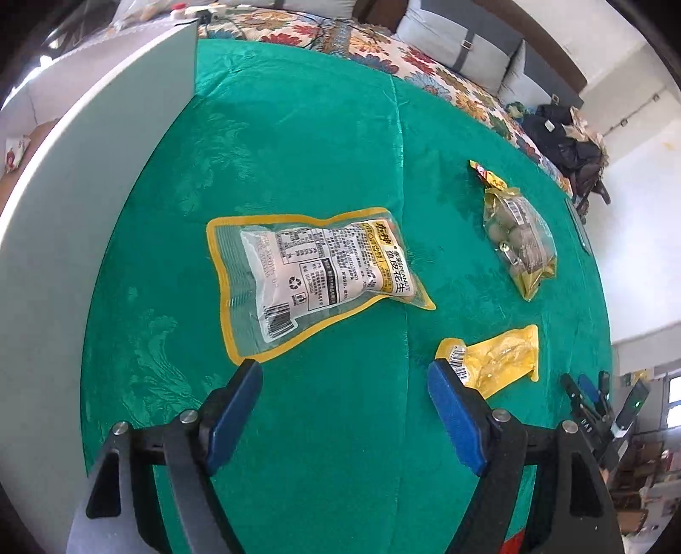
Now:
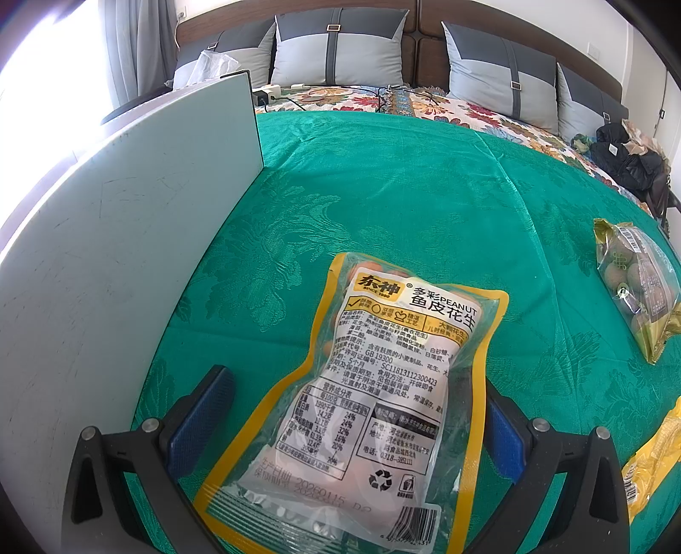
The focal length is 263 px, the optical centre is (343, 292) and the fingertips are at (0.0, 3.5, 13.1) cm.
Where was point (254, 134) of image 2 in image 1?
[190, 68]
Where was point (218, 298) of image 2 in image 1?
[156, 195]
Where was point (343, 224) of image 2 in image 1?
[247, 144]
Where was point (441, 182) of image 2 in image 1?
[334, 118]
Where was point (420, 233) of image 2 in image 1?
[303, 157]
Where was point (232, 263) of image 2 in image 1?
[165, 170]
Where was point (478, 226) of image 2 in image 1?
[353, 156]
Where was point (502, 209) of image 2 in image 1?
[380, 145]
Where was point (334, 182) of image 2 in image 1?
[248, 111]
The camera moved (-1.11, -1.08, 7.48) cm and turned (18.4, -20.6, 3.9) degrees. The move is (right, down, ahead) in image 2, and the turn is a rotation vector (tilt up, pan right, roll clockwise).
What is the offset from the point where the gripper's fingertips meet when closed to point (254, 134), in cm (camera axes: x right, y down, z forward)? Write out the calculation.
Match in image 1: (190, 68)
Lens distortion: too large to triangulate
Depth ≈ 19.2 cm
Right of the camera ≈ -7.9 cm
Down from the camera ≈ -14.0 cm
Offset = (right, down, depth) - fingertips = (-7.9, -14.0, 19.2) - (0.0, 3.5, 13.1) = (-7.9, -17.5, 6.1) cm
Is that point where the fingertips would close? no
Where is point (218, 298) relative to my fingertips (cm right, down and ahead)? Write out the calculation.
Match in image 1: (156, 195)
Lens distortion: too large to triangulate
Depth ≈ 13.9 cm
Right of the camera ≈ -7.2 cm
Down from the camera ≈ 0.4 cm
Offset = (right, down, depth) - fingertips = (-7.2, 0.4, 13.9) - (0.0, 3.5, 13.1) = (-7.2, -3.1, 0.8) cm
Is that point where the fingertips would close? no
